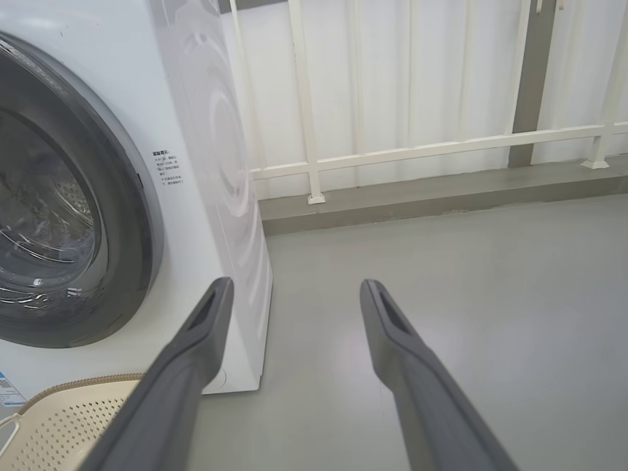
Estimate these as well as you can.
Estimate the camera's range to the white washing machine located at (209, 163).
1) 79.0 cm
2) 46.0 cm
2)
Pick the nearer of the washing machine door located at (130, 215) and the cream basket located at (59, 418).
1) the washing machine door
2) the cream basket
1)
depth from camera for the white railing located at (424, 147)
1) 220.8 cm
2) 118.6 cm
2)
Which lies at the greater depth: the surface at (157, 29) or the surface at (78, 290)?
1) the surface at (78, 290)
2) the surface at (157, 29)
1)
